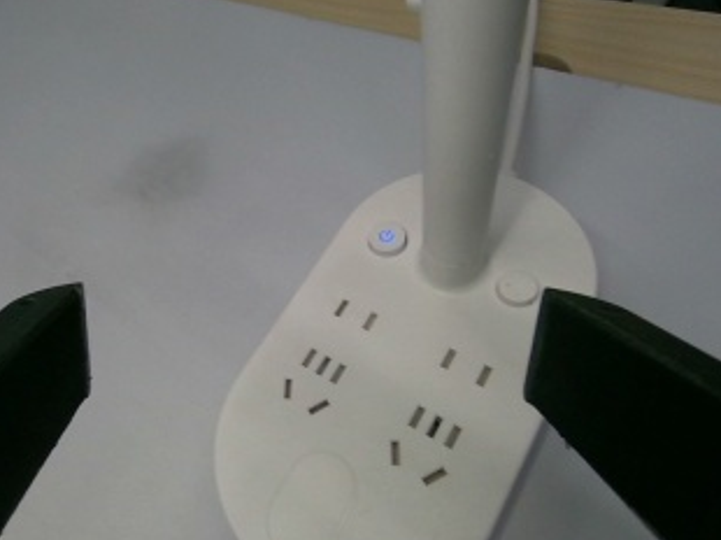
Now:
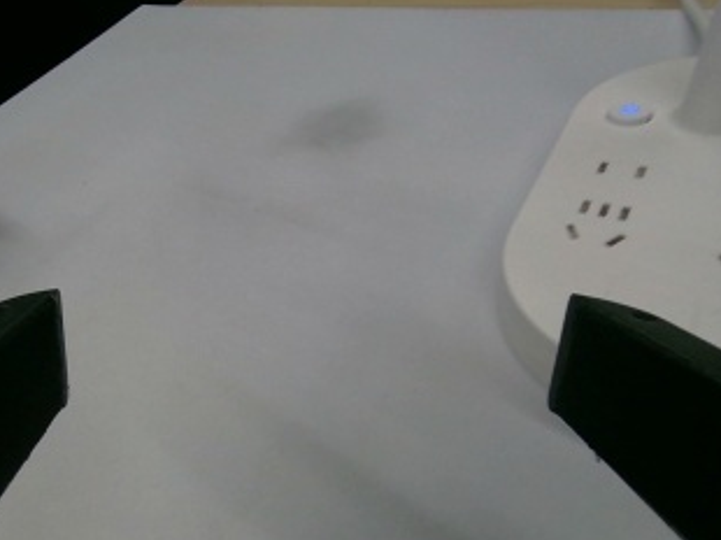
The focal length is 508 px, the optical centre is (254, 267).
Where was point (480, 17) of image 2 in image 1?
[334, 40]
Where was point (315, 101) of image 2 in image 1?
[153, 134]
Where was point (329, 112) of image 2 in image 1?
[162, 153]
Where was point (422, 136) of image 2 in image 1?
[237, 201]
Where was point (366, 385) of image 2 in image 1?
[112, 504]
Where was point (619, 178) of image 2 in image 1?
[351, 325]
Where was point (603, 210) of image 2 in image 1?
[322, 366]
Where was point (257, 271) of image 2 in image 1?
hidden
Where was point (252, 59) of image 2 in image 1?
[110, 62]
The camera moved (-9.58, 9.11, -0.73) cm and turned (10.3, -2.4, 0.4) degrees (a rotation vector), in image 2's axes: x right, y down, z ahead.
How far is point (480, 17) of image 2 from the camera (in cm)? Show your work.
Same point in image 1: (334, 40)
Lens distortion: small
Without the rotation = (334, 40) rotated by (-10.3, 2.4, -0.4) degrees = (349, 141)
Shift in x = 349 − 480 = -131 px
Pixels from centre = 349 − 254 = 95 px
Depth = (focal length × move right − pixels from centre × move ahead) ÷ shift = (508 × (-9.58) − 95 × (-0.73)) ÷ (-131) = (-4866.64 − (-69.35)) ÷ (-131) = -4797.29 ÷ (-131) = 36.6 cm
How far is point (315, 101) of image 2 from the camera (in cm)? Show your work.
Same point in image 1: (153, 134)
Lens distortion: small
Without the rotation = (153, 134) rotated by (-10.3, 2.4, -0.4) degrees = (177, 229)
Shift in x = 177 − 315 = -138 px
Pixels from centre = 177 − 254 = -77 px
Depth = (focal length × move right − pixels from centre × move ahead) ÷ shift = (508 × (-9.58) − (-77) × (-0.73)) ÷ (-138) = (-4866.64 − 56.21) ÷ (-138) = -4922.85 ÷ (-138) = 35.7 cm
